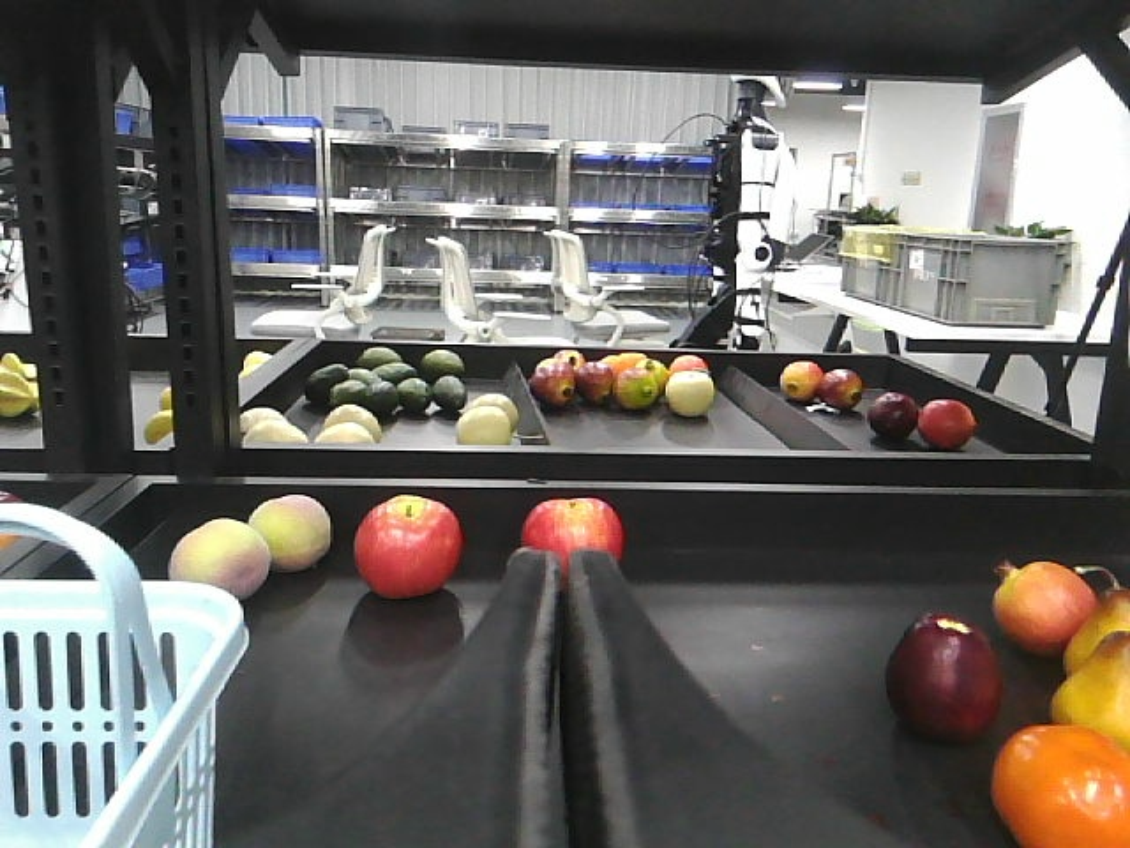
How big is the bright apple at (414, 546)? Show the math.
Real size ≈ 9.4 cm
Edges: (355, 546), (461, 546)
Size in the image = 461 - 355 = 106 px
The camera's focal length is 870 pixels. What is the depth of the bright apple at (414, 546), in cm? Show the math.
Depth = focal length · real size / size in the image = 870 · 9.4 / 106 = 77.2 cm
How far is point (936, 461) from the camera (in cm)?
104.6
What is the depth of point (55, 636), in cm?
47.4
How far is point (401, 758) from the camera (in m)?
0.069
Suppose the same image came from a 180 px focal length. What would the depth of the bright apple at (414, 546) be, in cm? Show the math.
Depth = focal length · real size / size in the image = 180 · 9.4 / 106 = 16.0 cm
